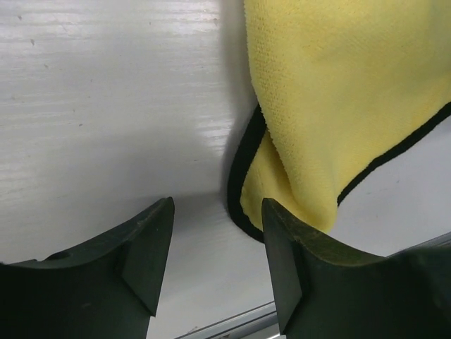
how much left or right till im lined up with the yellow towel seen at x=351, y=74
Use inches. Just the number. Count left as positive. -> -3.0
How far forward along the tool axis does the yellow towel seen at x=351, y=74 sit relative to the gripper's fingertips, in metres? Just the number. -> 0.058
